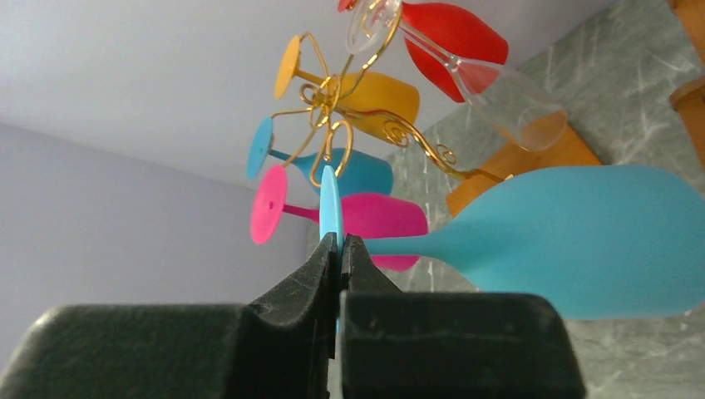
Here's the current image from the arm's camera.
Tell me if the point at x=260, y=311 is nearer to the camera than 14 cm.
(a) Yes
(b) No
(a)
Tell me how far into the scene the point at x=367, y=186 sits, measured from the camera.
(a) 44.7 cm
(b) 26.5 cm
(a)
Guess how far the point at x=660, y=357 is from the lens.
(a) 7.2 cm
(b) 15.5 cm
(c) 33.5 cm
(c)
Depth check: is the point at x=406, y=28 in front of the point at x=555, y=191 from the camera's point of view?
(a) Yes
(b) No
(b)
